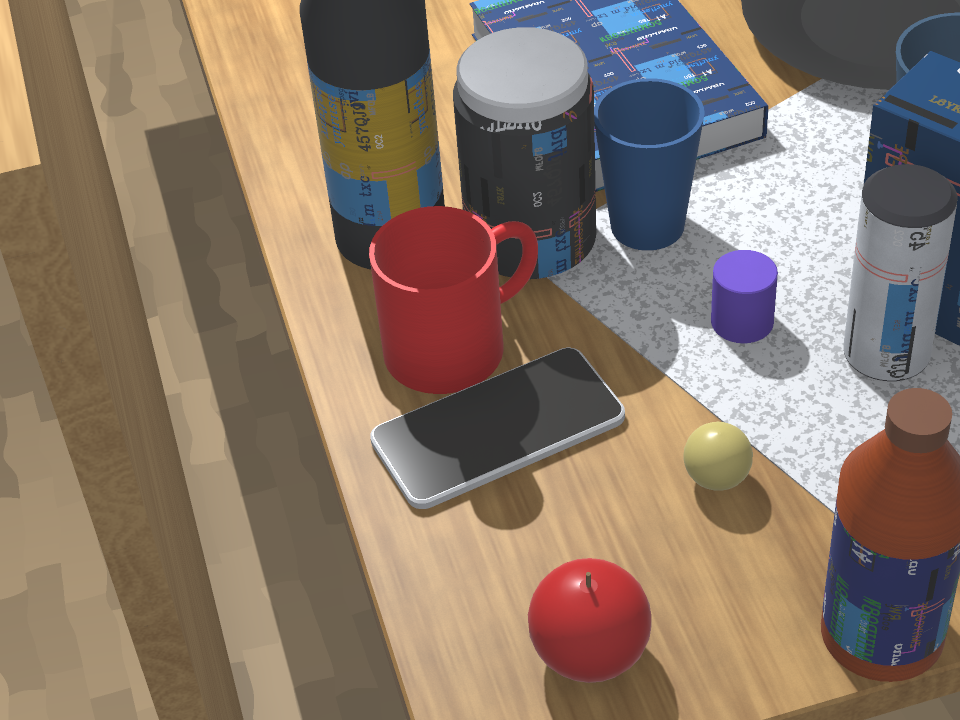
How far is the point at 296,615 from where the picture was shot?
1.819 meters

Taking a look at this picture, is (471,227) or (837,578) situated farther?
(471,227)

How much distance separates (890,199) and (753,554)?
0.214 metres

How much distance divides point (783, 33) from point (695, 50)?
8.0 centimetres

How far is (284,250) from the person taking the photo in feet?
4.040

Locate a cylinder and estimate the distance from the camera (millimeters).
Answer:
(743, 296), 1114 millimeters

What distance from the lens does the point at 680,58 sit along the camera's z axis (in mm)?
1302

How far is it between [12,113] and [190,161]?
69.01 inches

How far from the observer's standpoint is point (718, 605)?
3.312 feet

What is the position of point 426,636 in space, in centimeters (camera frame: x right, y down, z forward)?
(-2.9, 15.2, 100.7)

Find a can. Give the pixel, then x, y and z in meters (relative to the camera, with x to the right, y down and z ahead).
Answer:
(898, 271), at (0.239, -0.050, 1.045)

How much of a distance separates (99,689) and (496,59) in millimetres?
905

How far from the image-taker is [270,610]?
182.6 centimetres

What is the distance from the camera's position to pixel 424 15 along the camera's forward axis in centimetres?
110.2

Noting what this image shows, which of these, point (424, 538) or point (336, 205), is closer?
point (424, 538)

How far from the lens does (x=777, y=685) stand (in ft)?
3.187

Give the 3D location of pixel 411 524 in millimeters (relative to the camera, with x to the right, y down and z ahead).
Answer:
(-40, 95, 1062)

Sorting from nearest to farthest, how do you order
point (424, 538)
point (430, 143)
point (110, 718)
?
point (424, 538) → point (430, 143) → point (110, 718)

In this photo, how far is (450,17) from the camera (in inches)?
55.27
